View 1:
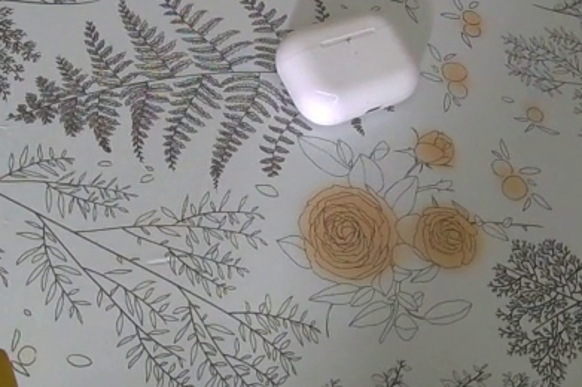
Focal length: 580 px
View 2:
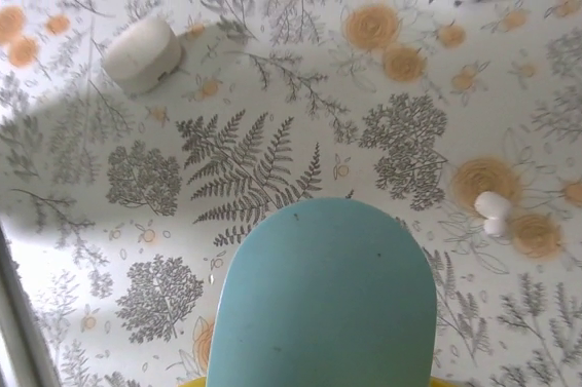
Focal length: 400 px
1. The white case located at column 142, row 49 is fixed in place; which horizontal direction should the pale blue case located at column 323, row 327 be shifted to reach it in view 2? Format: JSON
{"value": "left"}
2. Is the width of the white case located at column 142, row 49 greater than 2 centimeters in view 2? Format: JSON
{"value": true}
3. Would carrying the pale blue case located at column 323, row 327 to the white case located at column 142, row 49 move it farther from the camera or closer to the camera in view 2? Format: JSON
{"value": "farther"}
